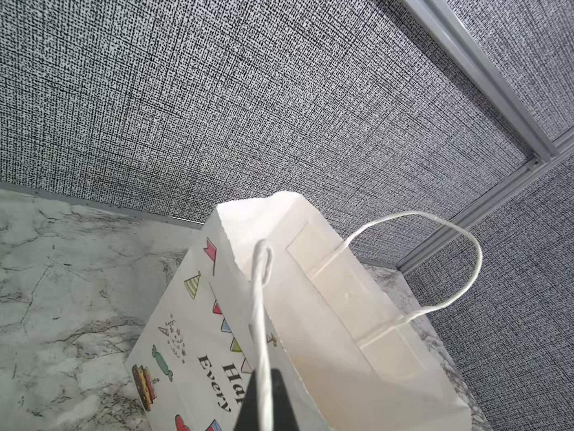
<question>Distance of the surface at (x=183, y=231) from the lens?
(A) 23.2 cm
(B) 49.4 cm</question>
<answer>B</answer>
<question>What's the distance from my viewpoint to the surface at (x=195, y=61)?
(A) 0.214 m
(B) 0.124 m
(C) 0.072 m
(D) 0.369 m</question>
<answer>D</answer>
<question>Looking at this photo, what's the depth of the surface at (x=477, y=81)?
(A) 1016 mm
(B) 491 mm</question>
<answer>B</answer>
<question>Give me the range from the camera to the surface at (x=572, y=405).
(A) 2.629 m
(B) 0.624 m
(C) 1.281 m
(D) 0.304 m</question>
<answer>B</answer>
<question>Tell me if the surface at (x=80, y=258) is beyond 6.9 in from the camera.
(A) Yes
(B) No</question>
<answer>A</answer>
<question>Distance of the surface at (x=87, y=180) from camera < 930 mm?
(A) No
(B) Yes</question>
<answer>B</answer>
